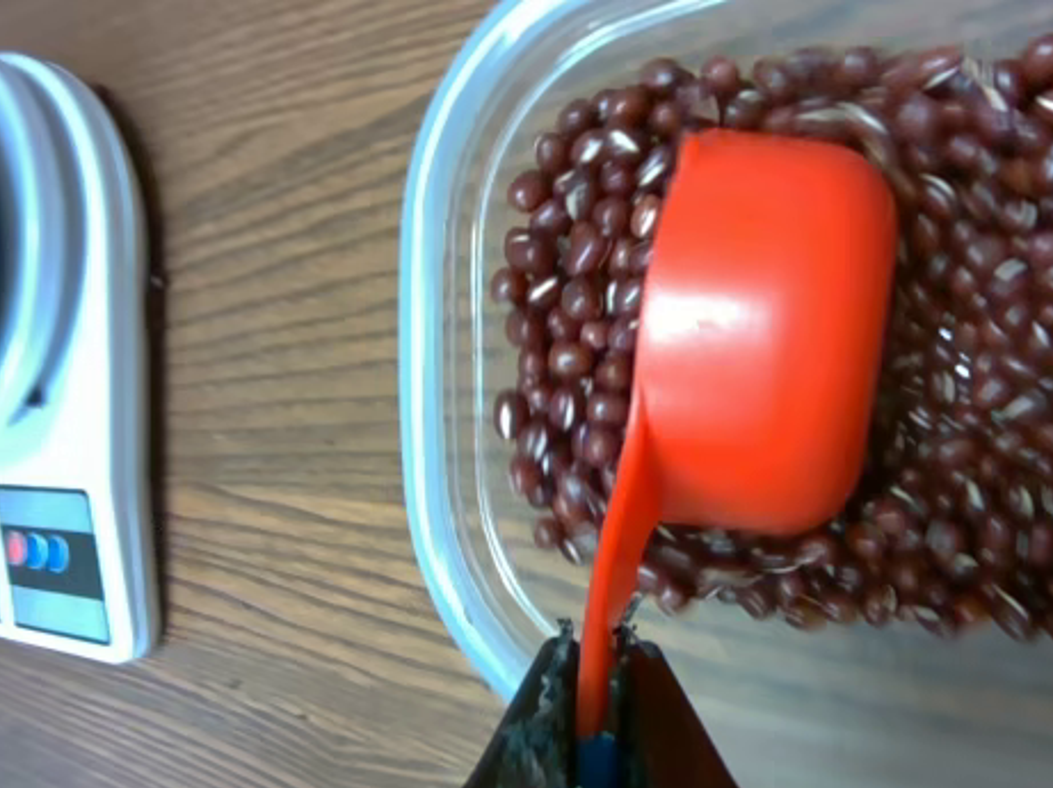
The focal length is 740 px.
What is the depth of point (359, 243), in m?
0.223
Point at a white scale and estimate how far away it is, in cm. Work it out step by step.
Location: (23, 526)
Edges: (9, 55), (29, 642)
Size in pixels = sqrt((29 - 9)^2 + (642 - 55)^2) = 587 px
Actual size: about 21.3 cm
Depth = focal length * actual size / size in pixels = 740 * 21.3 / 587 = 26.9 cm
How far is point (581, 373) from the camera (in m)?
0.138
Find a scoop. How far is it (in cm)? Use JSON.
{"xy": [759, 339], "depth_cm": 9.9}
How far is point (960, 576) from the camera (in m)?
0.127
